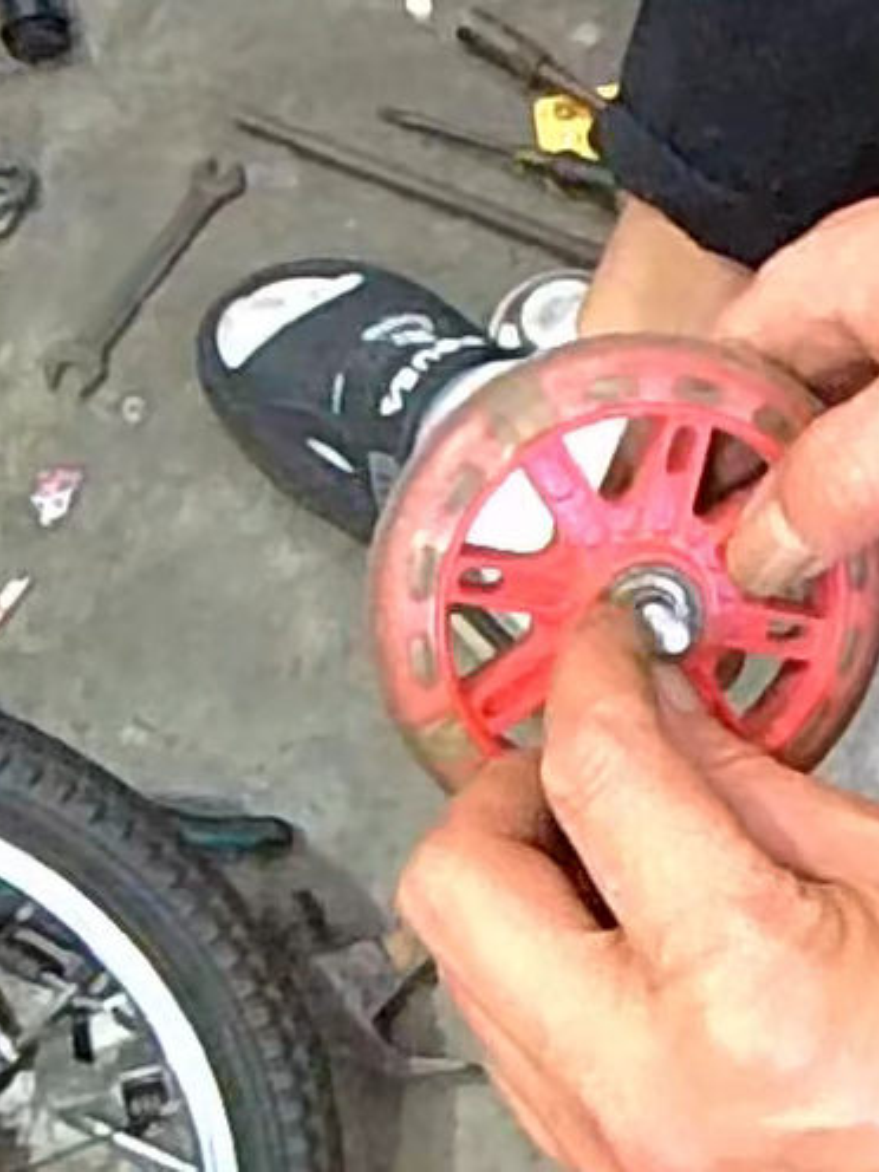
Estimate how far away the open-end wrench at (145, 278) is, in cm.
82.1
